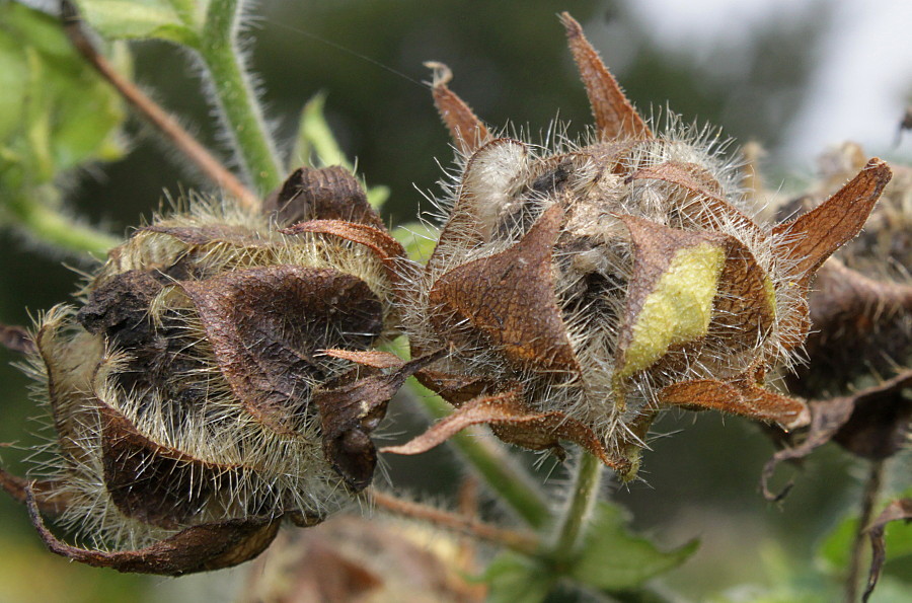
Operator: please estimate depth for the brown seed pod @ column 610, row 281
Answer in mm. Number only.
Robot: 70
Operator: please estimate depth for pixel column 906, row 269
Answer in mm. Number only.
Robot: 100
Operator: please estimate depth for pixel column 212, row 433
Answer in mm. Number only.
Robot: 74
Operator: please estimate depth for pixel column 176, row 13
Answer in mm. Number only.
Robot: 100
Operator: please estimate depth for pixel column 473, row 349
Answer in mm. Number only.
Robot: 72
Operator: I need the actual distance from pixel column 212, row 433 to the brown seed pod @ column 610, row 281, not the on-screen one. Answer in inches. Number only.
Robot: 1.0
